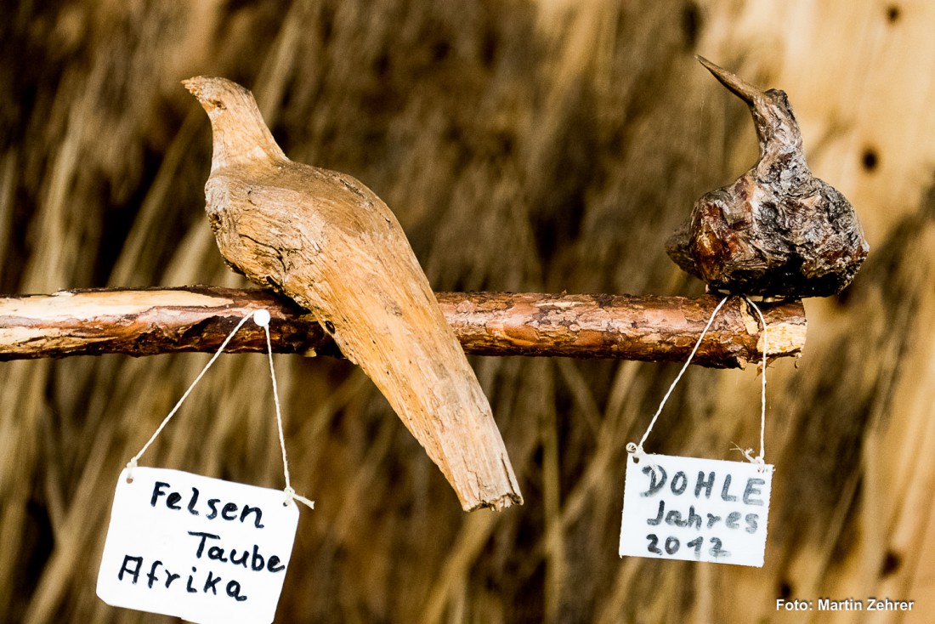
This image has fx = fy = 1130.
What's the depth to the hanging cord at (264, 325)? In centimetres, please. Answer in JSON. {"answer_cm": 51.8}
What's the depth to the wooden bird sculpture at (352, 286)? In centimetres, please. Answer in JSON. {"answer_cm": 48.5}
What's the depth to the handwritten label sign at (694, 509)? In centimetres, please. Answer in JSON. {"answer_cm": 54.2}
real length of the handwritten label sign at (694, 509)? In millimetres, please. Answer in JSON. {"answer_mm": 69}
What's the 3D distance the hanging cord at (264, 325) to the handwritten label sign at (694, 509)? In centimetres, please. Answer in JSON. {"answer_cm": 22.3}
